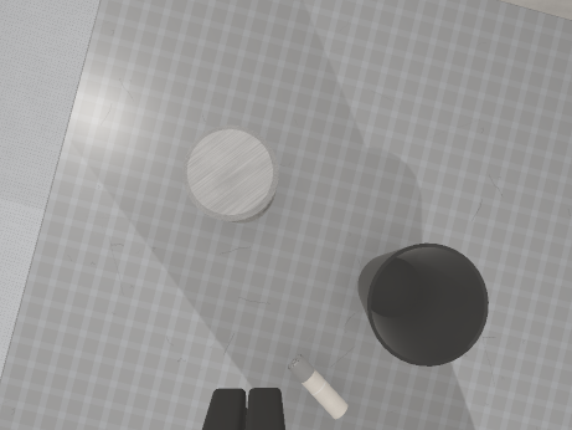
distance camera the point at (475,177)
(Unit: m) 0.415
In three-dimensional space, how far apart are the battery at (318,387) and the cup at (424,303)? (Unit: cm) 12.6
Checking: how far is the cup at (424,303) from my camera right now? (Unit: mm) 392
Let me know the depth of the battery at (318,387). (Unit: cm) 38.3
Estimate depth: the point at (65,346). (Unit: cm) 39.2
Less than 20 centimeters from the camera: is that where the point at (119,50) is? No.
